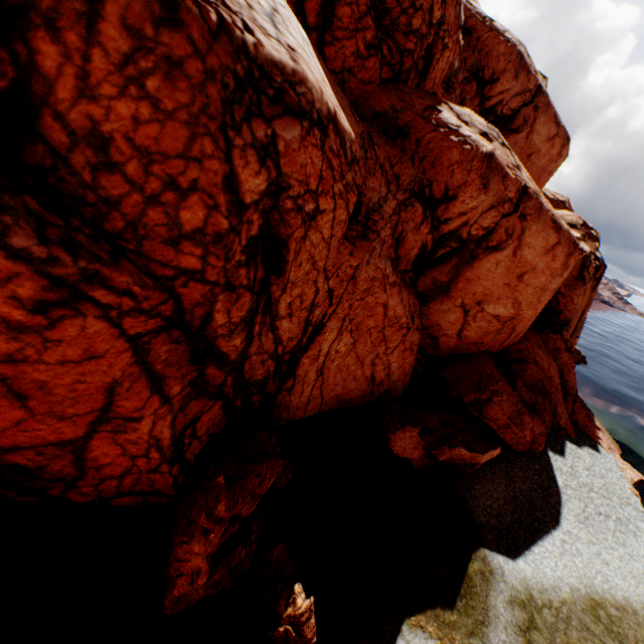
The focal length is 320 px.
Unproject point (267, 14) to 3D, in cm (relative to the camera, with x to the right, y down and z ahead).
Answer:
(-123, -687, 720)

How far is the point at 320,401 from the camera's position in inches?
552

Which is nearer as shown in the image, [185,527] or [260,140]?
[260,140]

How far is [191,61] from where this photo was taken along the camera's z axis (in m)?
5.39

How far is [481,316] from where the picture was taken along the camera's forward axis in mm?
20250

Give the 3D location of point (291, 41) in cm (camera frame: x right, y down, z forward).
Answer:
(-70, -643, 739)

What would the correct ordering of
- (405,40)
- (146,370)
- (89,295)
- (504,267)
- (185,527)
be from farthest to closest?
(504,267) → (405,40) → (185,527) → (146,370) → (89,295)

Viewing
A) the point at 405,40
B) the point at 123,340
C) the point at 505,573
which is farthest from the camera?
the point at 405,40

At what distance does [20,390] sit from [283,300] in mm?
6018

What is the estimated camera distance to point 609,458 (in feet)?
80.9

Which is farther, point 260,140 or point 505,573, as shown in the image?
point 505,573

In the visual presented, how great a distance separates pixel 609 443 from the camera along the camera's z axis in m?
26.6

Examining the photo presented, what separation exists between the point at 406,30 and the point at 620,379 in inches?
2064

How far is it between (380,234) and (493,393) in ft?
39.8

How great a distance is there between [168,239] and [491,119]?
28.9m

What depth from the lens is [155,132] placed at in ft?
18.4

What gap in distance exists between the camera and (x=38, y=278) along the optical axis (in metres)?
5.14

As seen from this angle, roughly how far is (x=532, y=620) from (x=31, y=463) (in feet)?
54.8

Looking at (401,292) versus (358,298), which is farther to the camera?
(401,292)

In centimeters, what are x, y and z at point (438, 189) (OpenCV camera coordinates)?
(543, -618, 1503)

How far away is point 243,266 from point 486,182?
14.3 metres

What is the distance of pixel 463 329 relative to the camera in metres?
20.4

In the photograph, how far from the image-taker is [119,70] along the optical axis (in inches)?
206
